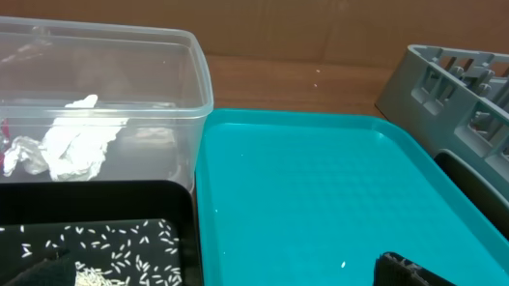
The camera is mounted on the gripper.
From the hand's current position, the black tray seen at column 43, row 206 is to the left.
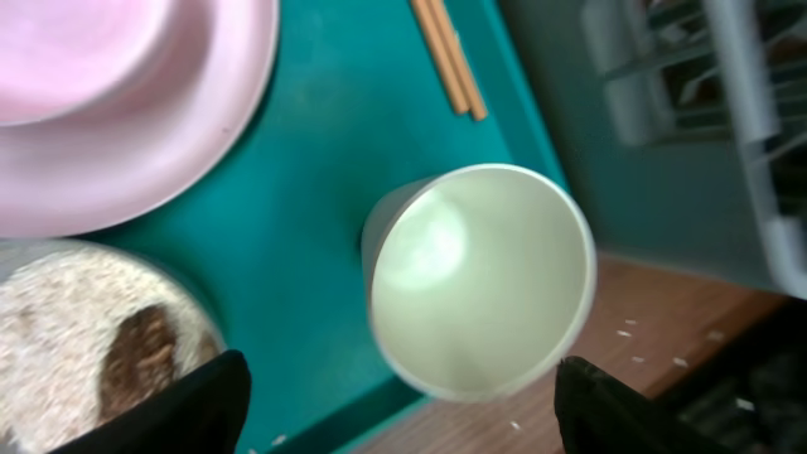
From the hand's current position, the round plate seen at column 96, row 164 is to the left.
